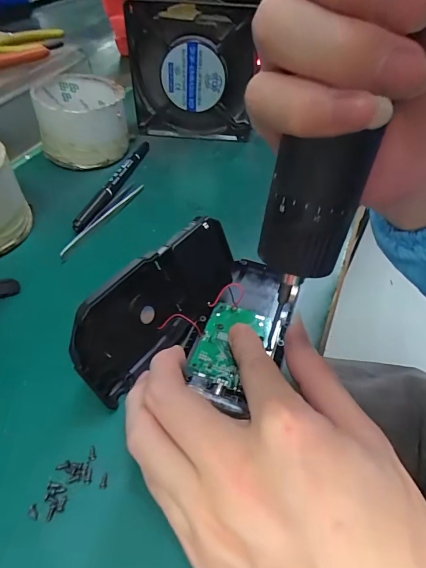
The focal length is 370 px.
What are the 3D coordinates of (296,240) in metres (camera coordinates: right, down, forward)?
(0.032, -0.017, 0.140)

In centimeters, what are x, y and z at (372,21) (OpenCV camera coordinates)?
(4.3, -7.1, 9.9)

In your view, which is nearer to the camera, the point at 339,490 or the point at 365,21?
the point at 365,21

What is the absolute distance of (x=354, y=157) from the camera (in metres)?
0.129

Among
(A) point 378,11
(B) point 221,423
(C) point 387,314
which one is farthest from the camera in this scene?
(C) point 387,314

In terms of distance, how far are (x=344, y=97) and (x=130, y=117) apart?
14.18 inches

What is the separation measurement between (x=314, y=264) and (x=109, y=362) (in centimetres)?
11.9

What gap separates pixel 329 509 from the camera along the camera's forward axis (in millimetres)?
124

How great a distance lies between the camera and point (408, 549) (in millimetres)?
126

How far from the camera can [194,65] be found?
0.340 meters

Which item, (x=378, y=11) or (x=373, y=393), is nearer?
(x=378, y=11)

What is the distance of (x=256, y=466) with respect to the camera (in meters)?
0.134

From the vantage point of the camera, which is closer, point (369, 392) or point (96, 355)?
point (96, 355)

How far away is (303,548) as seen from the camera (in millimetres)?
124

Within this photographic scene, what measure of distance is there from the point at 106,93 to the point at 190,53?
9.8cm

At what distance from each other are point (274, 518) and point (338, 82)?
14.4 centimetres

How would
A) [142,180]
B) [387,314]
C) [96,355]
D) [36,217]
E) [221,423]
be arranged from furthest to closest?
1. [387,314]
2. [142,180]
3. [36,217]
4. [96,355]
5. [221,423]

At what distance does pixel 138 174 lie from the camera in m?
0.348

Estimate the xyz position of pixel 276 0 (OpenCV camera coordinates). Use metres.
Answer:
(0.018, -0.083, 0.107)

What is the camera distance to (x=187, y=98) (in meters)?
0.363

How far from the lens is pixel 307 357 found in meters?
0.182

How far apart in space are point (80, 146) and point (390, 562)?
351 mm

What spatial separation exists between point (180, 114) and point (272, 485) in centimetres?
37.1
